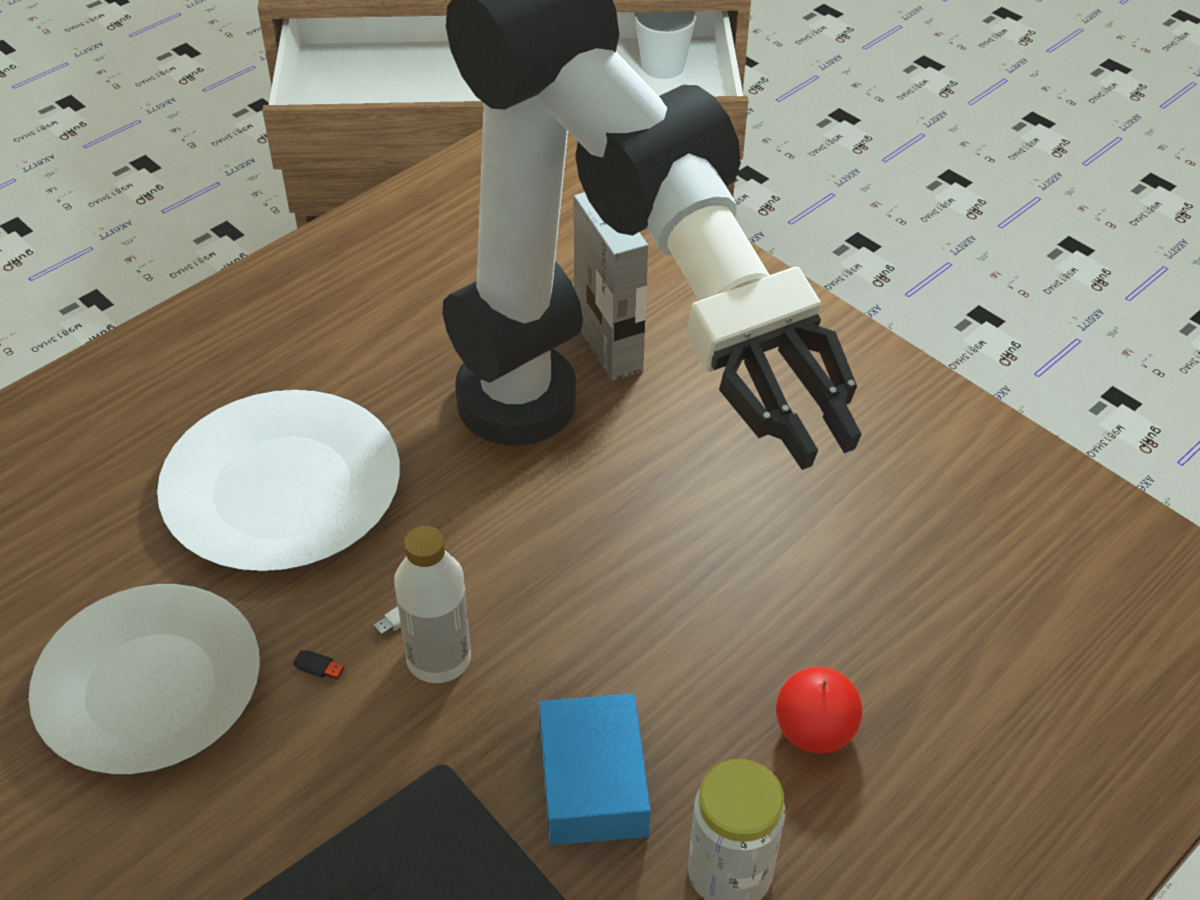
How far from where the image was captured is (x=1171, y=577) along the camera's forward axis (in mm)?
1325

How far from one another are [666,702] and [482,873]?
212 millimetres

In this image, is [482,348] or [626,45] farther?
[626,45]

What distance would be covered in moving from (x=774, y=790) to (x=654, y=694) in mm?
208

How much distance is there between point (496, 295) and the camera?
1.309m

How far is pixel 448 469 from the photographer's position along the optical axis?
1.404 m

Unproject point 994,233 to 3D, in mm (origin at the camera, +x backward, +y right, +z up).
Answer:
(-2795, 730, 400)

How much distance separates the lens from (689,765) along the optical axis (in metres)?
1.196

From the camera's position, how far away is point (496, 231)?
1.247 meters

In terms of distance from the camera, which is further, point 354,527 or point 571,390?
point 571,390

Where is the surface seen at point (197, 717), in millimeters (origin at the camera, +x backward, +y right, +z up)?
(-1217, -324, -215)

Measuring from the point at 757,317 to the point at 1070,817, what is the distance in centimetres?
46.2

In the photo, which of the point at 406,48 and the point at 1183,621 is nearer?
the point at 1183,621

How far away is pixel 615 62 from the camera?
1120 millimetres

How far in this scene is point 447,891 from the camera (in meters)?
1.110

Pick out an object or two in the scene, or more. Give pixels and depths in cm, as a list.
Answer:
- plate (278, 480): 138.8 cm

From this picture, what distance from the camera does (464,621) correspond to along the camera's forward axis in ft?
3.980

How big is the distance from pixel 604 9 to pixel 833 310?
544 mm
